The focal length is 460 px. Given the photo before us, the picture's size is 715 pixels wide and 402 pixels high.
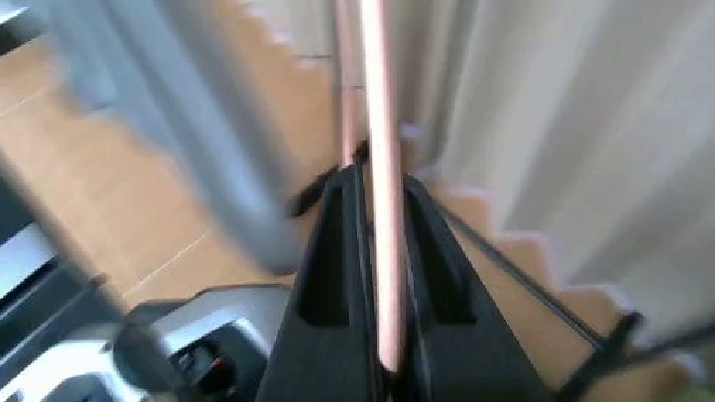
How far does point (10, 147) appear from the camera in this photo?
139.0 centimetres

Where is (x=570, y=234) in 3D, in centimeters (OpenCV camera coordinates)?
(47.7, 7.6, 105.1)

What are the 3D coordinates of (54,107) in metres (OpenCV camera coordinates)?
(-0.972, -0.300, 1.436)

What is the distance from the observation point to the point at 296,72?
54.39 inches

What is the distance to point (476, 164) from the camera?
1.14 m

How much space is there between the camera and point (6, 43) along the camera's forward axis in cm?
157.6

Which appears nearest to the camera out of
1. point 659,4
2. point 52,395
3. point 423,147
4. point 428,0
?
point 52,395

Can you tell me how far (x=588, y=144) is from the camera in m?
0.85

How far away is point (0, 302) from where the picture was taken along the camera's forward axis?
407mm

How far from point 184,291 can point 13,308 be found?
757 mm

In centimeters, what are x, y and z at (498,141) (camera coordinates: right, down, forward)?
(30.6, -12.9, 101.8)

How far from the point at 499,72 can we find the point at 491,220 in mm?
400

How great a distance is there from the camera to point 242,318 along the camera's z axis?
835 millimetres

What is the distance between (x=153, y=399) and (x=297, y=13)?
1.05 m

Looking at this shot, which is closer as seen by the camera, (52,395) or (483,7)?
(52,395)

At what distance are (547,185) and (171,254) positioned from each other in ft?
3.07

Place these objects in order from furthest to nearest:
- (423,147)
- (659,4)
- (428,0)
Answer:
(423,147) > (428,0) > (659,4)

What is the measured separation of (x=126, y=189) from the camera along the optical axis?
1.29 metres

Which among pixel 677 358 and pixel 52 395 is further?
pixel 677 358

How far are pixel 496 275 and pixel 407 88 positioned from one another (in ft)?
1.59

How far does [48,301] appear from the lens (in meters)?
0.42

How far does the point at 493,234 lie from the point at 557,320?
0.24 metres

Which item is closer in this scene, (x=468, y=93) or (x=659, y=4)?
(x=659, y=4)
